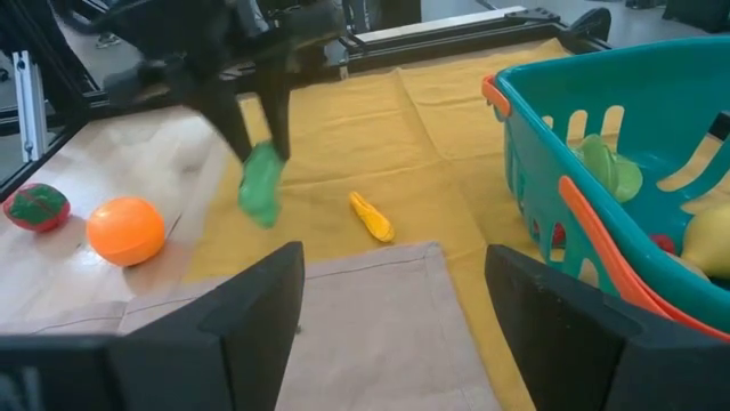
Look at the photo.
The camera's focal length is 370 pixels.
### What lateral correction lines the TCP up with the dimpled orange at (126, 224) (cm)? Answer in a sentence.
Relative to the jaws, the side-to-side position of the dimpled orange at (126, 224) is 19.2cm left.

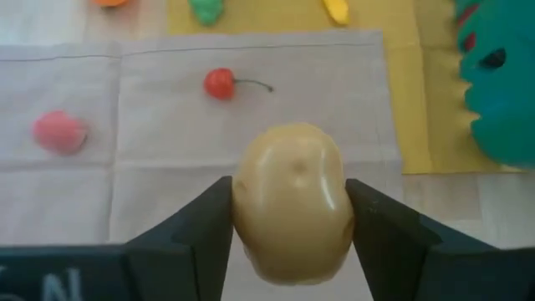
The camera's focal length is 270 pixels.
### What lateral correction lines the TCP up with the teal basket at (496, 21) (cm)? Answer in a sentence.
Relative to the jaws, the side-to-side position of the teal basket at (496, 21) is 14.7cm right.

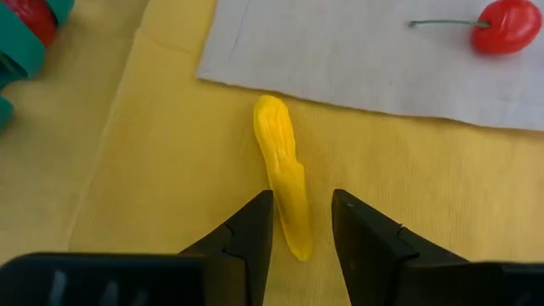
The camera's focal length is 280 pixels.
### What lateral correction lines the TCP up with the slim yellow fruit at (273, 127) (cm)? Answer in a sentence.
Relative to the jaws, the side-to-side position of the slim yellow fruit at (273, 127) is 1.1cm left.

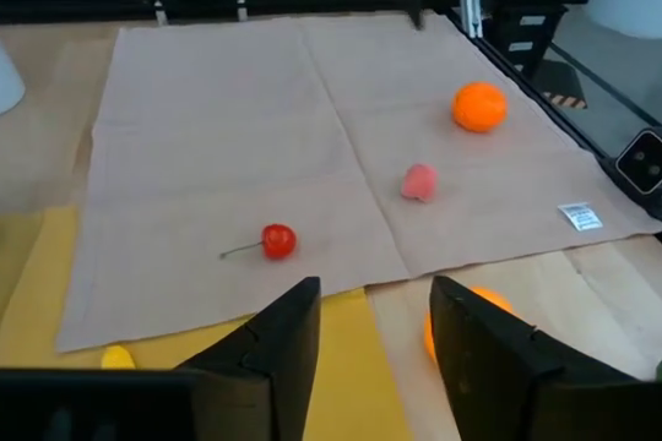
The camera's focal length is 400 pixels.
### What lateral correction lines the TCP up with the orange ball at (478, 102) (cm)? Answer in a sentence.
Relative to the jaws, the side-to-side position of the orange ball at (478, 102) is 12.5cm right.

